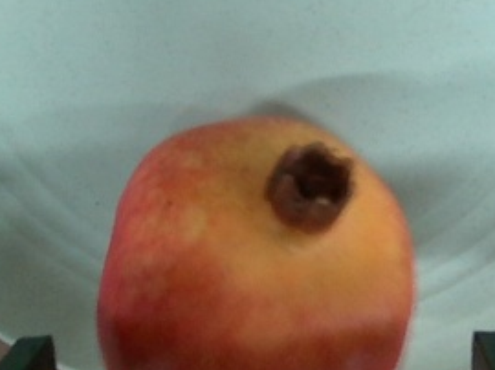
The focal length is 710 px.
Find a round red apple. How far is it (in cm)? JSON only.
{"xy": [253, 284], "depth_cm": 15.4}
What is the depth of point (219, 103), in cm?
18.7
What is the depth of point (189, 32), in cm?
17.9
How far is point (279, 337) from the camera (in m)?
0.153
